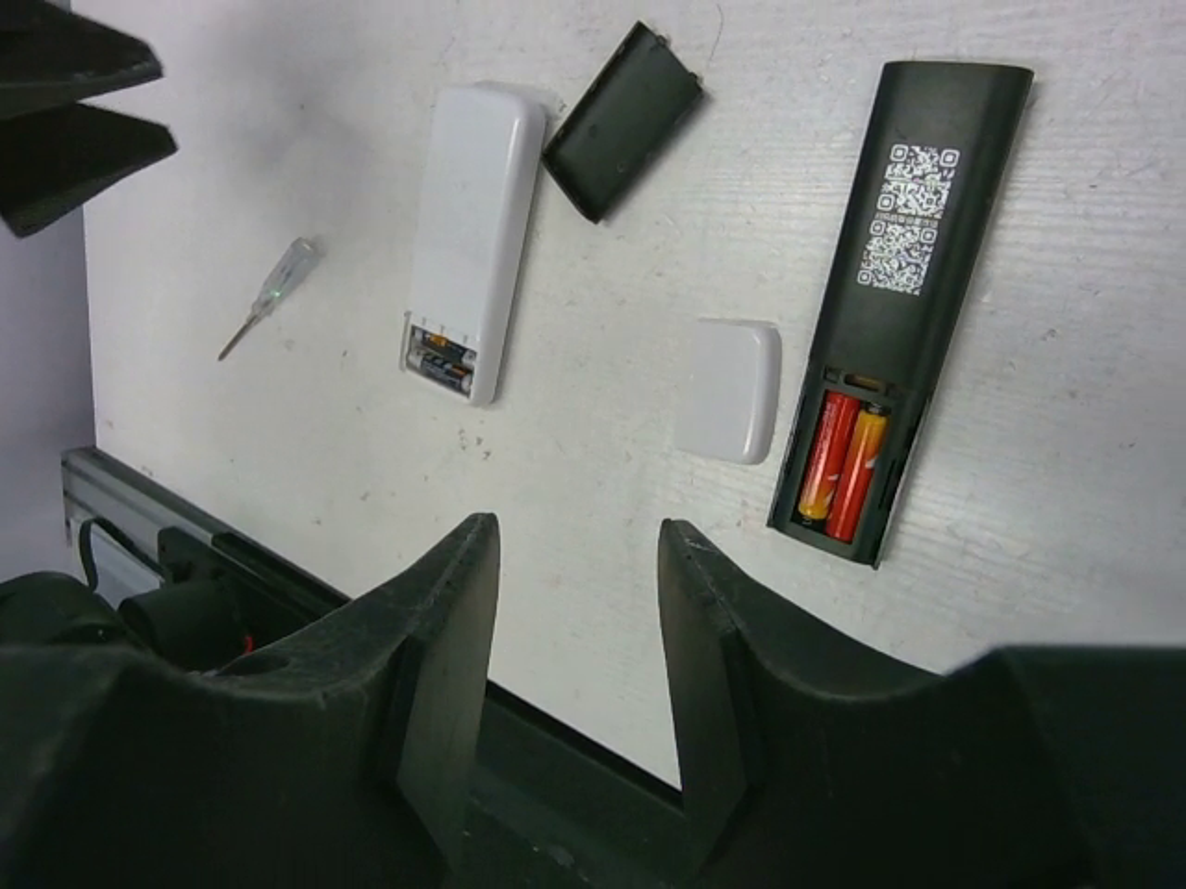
The horizontal direction the black remote control must move in the image to reach the small black cover seen at x=621, y=121 is left.
Toward the small black cover seen at x=621, y=121, the black remote control must move in the image in this vertical direction: up.
Vertical direction in the photo, the small white cover seen at x=727, y=391 to the small black cover seen at x=621, y=121: up.
Horizontally in the image, the black remote control is, relative to the small white cover seen at x=727, y=391, to the right.
